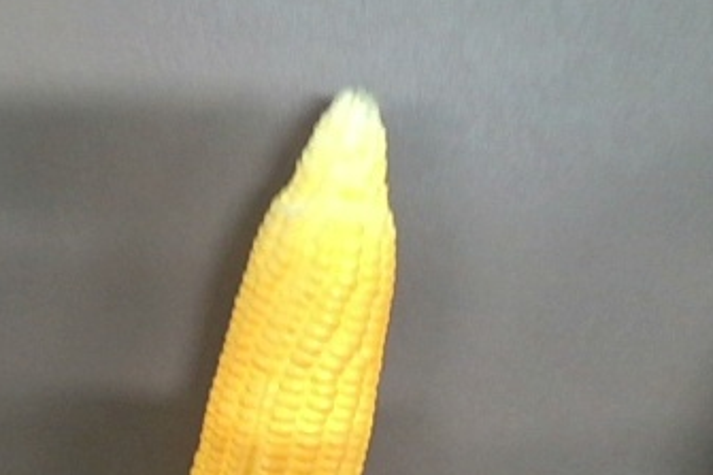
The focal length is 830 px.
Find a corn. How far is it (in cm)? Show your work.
Position in the image: (279, 463)
Edge pixels: (208, 399), (369, 438)
Size in pixels = √((369 - 208)² + (438 - 399)²) = 166 px
True size ≈ 4.6 cm
Distance from the camera = focal length · true size / size in pixels = 830 · 4.6 / 166 = 23.0 cm
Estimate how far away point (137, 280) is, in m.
0.25
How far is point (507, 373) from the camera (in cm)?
25.9
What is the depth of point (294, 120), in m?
0.23
